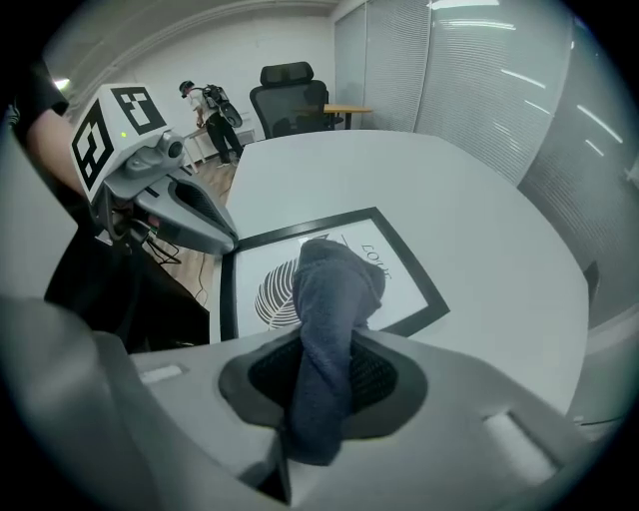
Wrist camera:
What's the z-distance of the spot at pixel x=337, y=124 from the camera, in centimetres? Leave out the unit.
223.9
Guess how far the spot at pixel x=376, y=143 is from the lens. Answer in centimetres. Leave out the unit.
40.7
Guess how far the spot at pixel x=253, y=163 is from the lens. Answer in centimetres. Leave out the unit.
34.3
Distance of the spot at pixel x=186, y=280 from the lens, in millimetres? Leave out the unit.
1026
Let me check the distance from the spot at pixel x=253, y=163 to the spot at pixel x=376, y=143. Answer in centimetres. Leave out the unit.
38.1
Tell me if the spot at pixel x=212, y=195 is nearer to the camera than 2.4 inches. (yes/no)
No.
